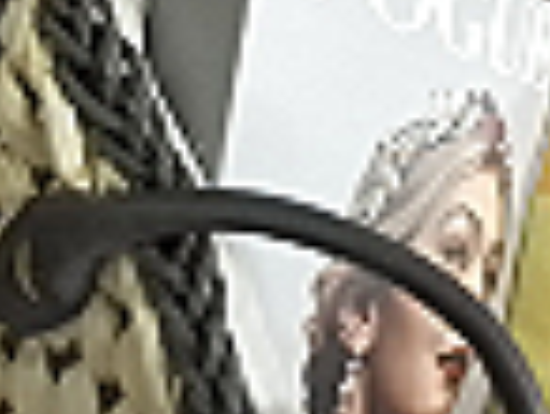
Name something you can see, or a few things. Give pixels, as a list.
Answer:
- Vogue magazine [380,184]
- dark curved handle [275,214]

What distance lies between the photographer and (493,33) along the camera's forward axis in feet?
0.746

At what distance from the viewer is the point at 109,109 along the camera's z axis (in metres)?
0.177

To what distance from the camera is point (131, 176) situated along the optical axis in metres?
0.174

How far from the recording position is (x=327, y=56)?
0.196 m
